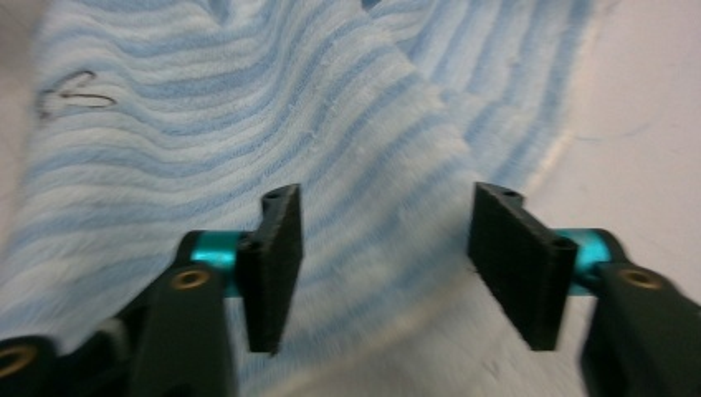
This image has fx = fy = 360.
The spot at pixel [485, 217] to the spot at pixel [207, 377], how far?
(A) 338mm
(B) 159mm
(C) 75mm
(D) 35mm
C
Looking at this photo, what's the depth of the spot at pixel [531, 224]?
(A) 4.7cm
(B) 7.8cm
B
